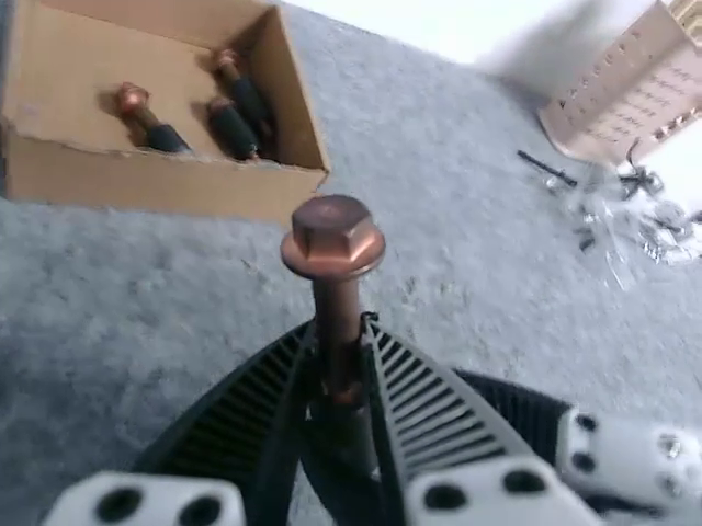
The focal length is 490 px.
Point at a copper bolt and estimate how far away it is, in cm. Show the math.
Position in the image: (133, 98)
Opposite edges: (126, 83), (144, 128)
Apparent size = √((144 − 126)² + (128 − 83)²) = 48 px
Real size ≈ 2.7 cm
Distance = focal length × real size ÷ apparent size = 490 × 2.7 ÷ 48 = 27.6 cm
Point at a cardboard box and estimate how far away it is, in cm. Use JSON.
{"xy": [71, 153], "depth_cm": 20.7}
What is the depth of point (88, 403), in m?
0.196
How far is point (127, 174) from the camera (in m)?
0.225
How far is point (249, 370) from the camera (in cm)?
11.0
